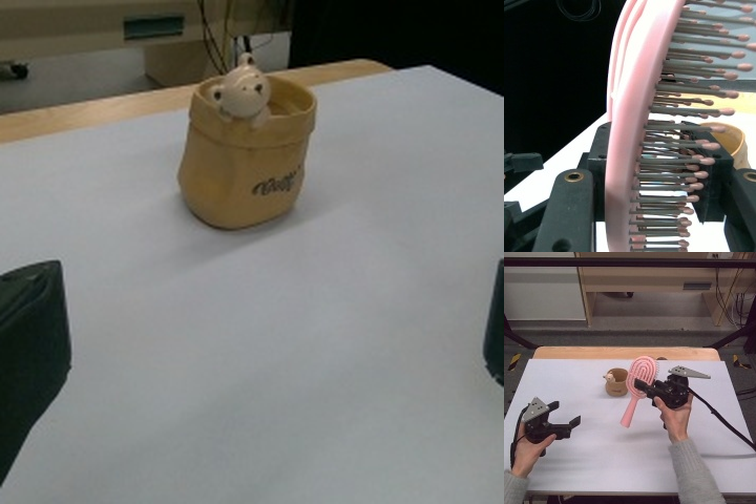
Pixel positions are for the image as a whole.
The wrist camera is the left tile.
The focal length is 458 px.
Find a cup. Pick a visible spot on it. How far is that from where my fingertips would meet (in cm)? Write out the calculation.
Where the fingertips would meet: pixel (268, 282), depth ≈ 11.4 cm
Cup: pixel (246, 158), depth ≈ 26.6 cm
Ahead = object depth - fingertip depth = 26.6 - 11.4 = 15.2 cm
Right of the fingertips ≈ 0.0 cm
Down from the fingertips ≈ -6.2 cm
Total distance = √(ahead² + right² + down²) = √(15.2² + 0.0² + (-6.2)²) = 16.4 cm
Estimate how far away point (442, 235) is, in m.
0.320
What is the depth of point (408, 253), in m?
0.301
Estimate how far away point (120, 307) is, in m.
0.241
